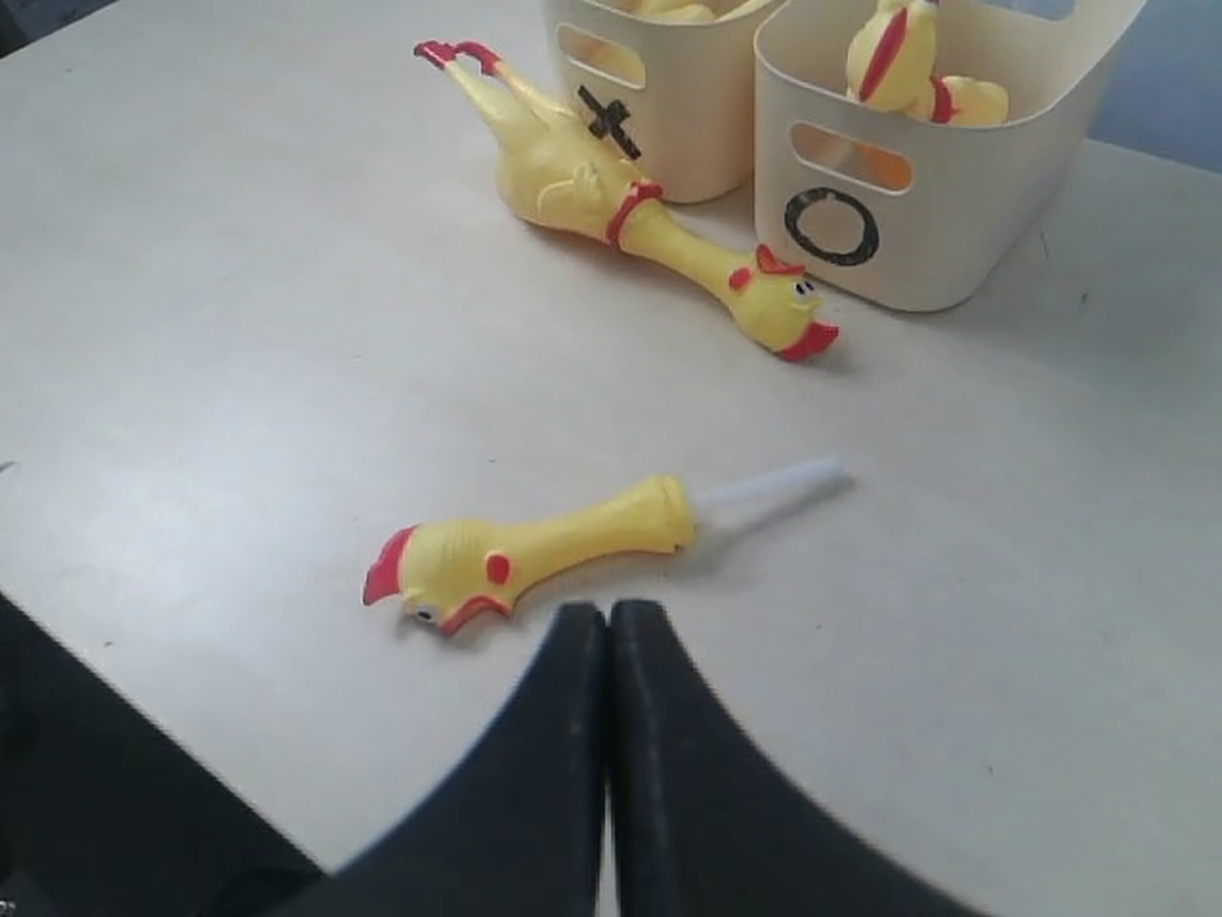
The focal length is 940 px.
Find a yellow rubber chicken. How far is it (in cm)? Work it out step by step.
Pixel: (562, 176)
Endpoints: (483, 118), (816, 352)
Span in pixels = √((816 − 483)² + (352 − 118)²) = 407 px
Actual span ≈ 27.2 cm
Depth = focal length × actual span / span in pixels = 940 × 27.2 / 407 = 62.8 cm
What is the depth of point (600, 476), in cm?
53.3
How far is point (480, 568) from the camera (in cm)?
46.7
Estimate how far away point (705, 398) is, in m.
0.57
